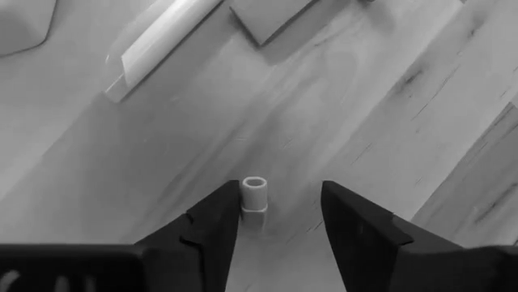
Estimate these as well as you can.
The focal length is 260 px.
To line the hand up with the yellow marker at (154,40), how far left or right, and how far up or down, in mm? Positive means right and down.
-49, -60
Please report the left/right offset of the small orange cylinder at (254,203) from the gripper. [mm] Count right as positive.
-12
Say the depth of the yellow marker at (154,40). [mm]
94
